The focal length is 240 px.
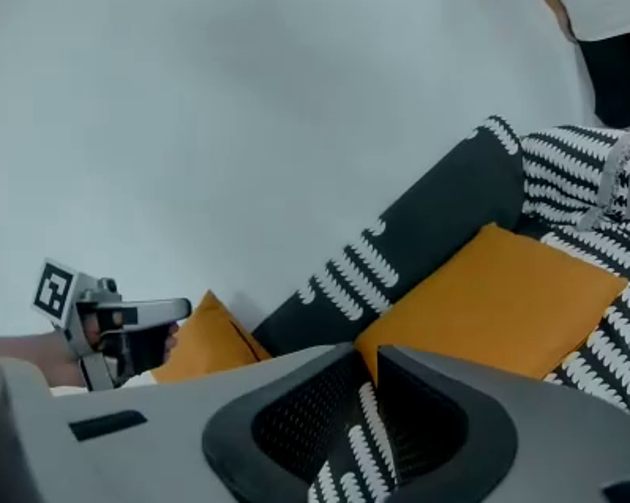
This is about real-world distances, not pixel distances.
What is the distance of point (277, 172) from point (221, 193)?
142 millimetres

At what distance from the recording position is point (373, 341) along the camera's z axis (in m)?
0.52

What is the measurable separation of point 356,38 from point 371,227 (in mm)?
478

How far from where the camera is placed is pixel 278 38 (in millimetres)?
430

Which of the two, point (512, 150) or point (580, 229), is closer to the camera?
point (580, 229)

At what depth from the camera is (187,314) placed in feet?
0.92

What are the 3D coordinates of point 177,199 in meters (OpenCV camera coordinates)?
(-0.340, -0.120, 0.559)

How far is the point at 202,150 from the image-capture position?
0.52 meters

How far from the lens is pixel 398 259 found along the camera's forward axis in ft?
1.86

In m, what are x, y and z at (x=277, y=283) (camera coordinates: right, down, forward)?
(-0.104, 0.086, 0.663)

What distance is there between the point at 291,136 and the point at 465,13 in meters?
0.62

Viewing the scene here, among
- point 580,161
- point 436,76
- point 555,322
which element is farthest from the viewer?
point 436,76

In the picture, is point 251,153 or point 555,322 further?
point 251,153

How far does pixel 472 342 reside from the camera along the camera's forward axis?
34.5 centimetres

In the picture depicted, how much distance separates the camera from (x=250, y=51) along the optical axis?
438mm

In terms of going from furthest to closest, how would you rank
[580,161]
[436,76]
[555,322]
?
[436,76] → [580,161] → [555,322]

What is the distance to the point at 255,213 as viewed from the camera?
23.15 inches

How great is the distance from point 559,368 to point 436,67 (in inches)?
29.27

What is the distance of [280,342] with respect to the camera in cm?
65.7

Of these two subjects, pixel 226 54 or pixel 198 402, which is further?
pixel 226 54

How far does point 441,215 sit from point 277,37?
589 millimetres

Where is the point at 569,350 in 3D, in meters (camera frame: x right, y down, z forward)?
(0.380, 0.172, 0.230)

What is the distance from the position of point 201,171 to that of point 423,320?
0.60 m
